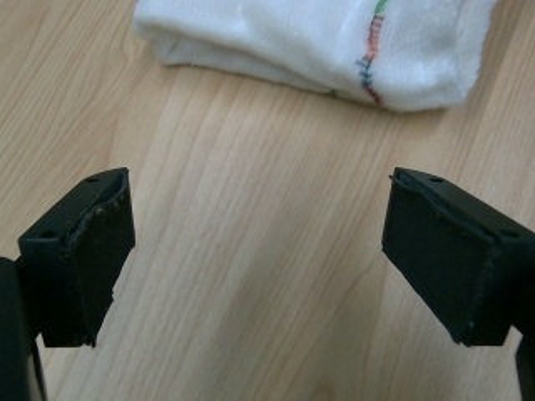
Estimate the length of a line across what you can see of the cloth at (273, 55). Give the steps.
Actual size ~ 13.8 cm
Edge pixels: (156, 55), (480, 55)
Size in the image = 480 - 156 = 324 px
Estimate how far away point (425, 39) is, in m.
0.129
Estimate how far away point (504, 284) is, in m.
0.065
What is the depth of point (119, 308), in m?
0.143
